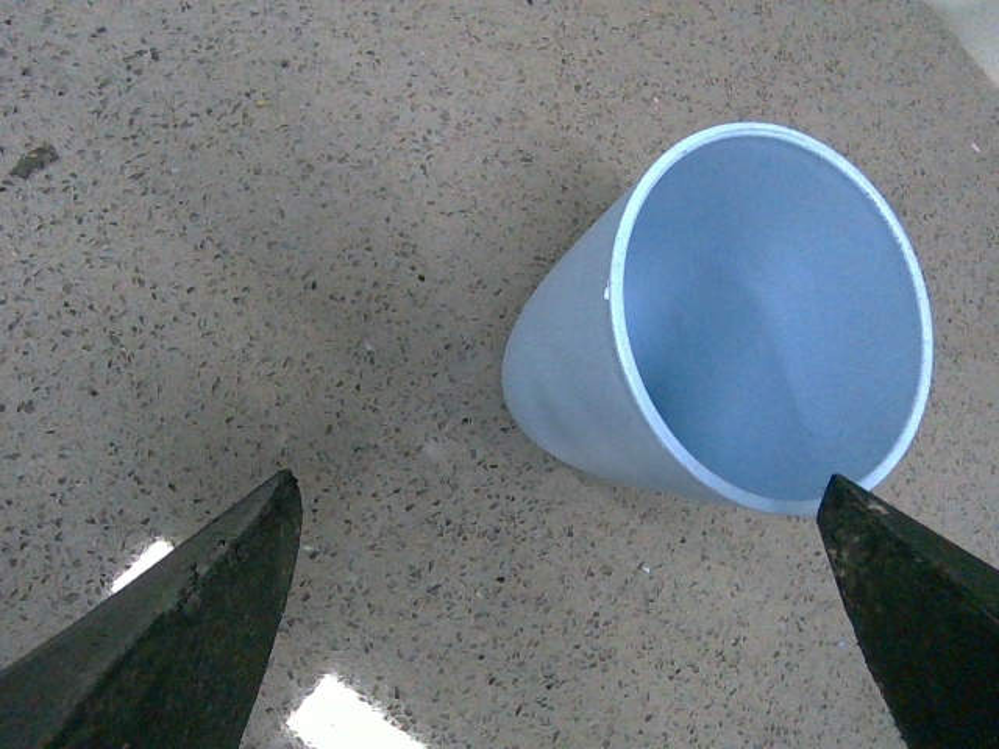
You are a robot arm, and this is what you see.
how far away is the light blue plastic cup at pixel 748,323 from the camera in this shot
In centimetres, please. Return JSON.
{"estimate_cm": 17.7}
